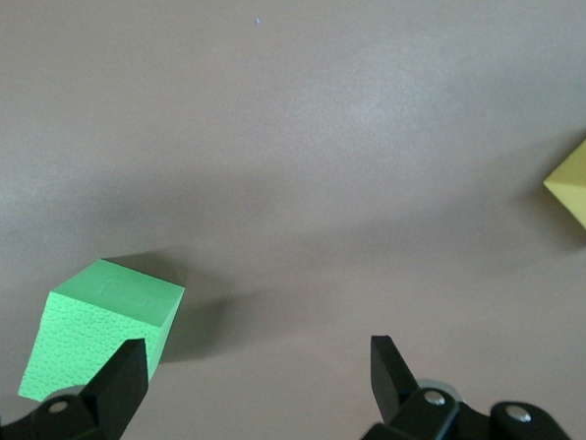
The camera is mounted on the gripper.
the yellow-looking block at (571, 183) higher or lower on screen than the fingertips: Higher.
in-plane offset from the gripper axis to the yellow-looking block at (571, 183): Right: 19.3 centimeters, up: 6.4 centimeters.
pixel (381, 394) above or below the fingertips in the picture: Below.
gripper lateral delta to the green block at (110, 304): Left: 8.2 centimeters.
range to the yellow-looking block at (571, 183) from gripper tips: 21.9 centimeters.
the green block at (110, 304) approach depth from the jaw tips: 4.0 centimeters.
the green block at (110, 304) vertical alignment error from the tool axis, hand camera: Up: 0.2 centimeters.
